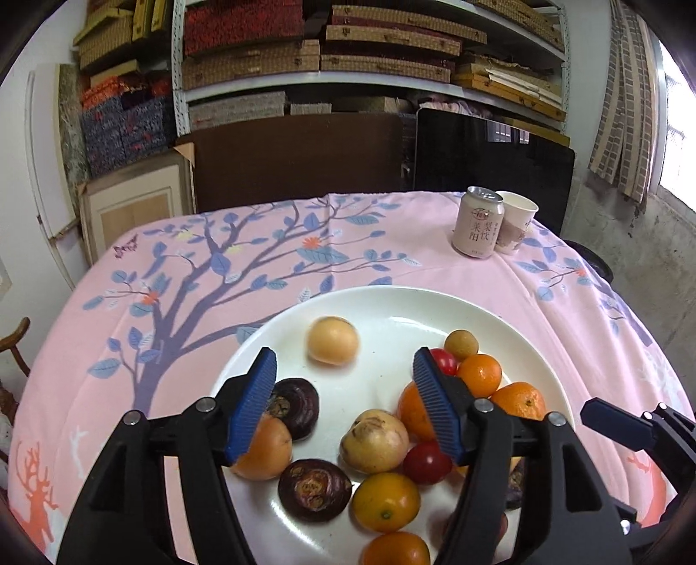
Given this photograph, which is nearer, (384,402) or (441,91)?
(384,402)

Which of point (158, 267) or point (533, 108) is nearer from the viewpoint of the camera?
point (158, 267)

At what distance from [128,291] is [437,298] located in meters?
0.379

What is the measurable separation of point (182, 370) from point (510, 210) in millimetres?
439

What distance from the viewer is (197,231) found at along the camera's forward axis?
0.392 meters

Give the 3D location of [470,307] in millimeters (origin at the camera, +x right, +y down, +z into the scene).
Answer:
(113, 19, 220)

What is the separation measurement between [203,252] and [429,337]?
31.4 cm

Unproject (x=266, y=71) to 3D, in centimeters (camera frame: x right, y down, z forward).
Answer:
(-28.0, -77.7, 70.4)

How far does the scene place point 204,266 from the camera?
31.7 centimetres

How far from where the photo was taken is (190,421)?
6.4 centimetres

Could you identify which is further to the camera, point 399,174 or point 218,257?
point 399,174

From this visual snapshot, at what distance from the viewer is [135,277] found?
30.1 centimetres

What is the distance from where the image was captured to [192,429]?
0.198 feet

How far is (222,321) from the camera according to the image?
0.245 metres

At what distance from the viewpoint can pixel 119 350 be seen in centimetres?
20.4

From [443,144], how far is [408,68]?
1.149 ft

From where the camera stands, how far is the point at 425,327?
0.229 metres
